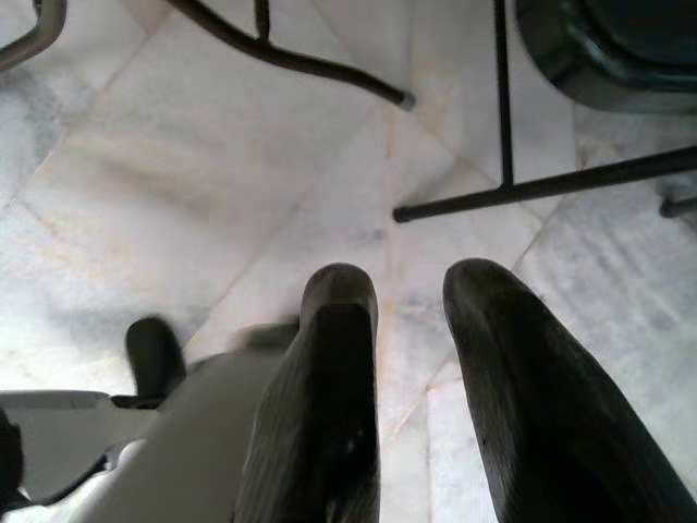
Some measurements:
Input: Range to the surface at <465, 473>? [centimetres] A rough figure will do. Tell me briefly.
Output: Estimated at 67cm.
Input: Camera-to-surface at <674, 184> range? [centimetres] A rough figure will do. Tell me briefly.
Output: The depth is 71cm.
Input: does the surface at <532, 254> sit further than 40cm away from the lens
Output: yes
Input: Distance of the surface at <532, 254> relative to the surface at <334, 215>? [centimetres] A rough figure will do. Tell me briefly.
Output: Estimated: 31cm.
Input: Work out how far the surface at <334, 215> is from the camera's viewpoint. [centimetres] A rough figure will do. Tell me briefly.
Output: The surface at <334, 215> sits about 65cm away.
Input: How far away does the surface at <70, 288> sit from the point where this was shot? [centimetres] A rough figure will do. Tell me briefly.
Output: About 62cm from the camera.
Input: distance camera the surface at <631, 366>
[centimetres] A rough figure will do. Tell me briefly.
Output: Looks like 70cm.
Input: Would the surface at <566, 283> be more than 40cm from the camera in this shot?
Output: yes
